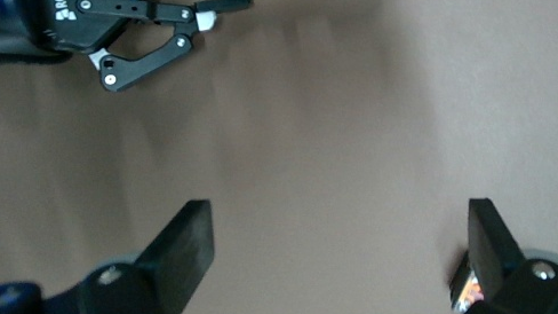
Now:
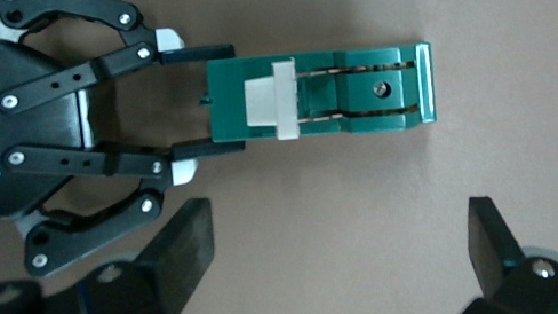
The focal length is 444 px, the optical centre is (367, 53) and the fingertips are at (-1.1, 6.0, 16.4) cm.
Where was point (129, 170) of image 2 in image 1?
[165, 15]
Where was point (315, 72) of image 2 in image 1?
out of view
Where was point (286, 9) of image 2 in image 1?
out of view
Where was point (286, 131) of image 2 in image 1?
out of view
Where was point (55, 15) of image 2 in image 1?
out of view
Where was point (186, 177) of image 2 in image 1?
[208, 24]
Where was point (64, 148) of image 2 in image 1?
out of view
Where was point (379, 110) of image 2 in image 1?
out of view
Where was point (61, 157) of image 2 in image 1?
[115, 4]
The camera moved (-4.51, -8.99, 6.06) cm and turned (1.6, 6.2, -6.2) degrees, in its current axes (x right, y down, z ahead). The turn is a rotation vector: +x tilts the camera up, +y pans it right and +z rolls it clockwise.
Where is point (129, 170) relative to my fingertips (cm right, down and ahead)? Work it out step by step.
Same point in image 1: (165, 15)
Lens distortion: small
With the camera's turn undone = (165, 15) rotated by (-1.6, -6.2, 6.2) degrees = (110, 0)
Parallax in y = 0 - 170 = -170 px
Pixels from centre = 0 - 53 = -53 px
Depth = (focal length * move down - pixels from centre * move ahead) / parallax = (444 * (-8.99) - (-53) * 6.06) / (-170) = (-3991.56 - (-321.18)) / (-170) = -3670.38 / (-170) = 21.6 cm
Right of the camera = (x - centre x) * depth / focal length = (129 - 367) * 21.6 / 444 = -11.6 cm
Down from the camera = (y - centre y) * depth / focal length = (170 - 53) * 21.6 / 444 = 5.7 cm
Offset = (right, down, depth) - fingertips = (-11.6, 5.7, 21.6) - (-1.1, 6.0, 16.4) = (-10.5, -0.3, 5.2) cm
Between the fingers? no
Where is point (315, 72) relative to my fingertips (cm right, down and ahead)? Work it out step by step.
Same point in image 1: out of view, so can't triangulate
Estimated depth ~ 22.3 cm
Right of the camera = (x - centre x) * depth / focal length = (315 - 367) * 22.3 / 444 = -2.6 cm
Down from the camera = (y - centre y) * depth / focal length = (72 - 53) * 22.3 / 444 = 1.0 cm
Offset = (right, down, depth) - fingertips = (-2.6, 1.0, 22.3) - (-1.1, 6.0, 16.4) = (-1.5, -5.0, 5.9) cm
Between the fingers? no
